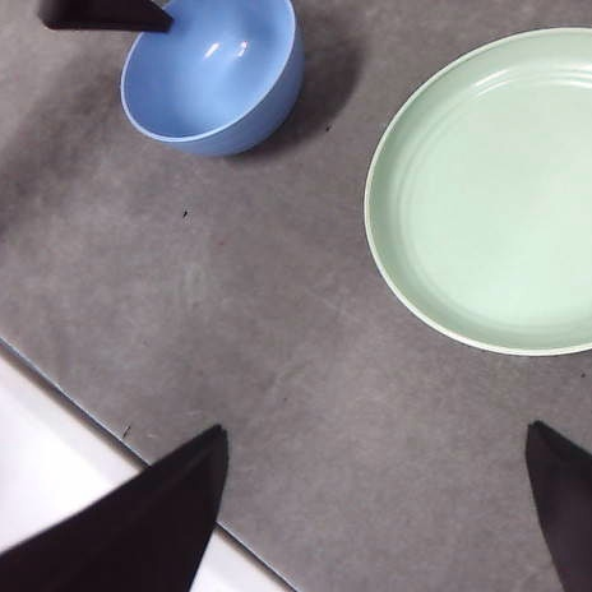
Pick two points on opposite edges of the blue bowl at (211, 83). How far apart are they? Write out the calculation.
Actual span ≈ 12.9 cm
Edge pixels: (123, 77), (301, 77)
Apparent span = 301 − 123 = 178 px
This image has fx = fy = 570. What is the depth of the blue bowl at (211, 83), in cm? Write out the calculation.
Depth = focal length × actual span ÷ apparent span = 570 × 12.9 ÷ 178 = 41.3 cm
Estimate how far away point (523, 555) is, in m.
0.288
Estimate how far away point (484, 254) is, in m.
0.340
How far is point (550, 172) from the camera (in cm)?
34.5
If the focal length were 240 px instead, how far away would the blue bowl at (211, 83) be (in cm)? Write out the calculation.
Depth = focal length × actual span ÷ apparent span = 240 × 12.9 ÷ 178 = 17.4 cm
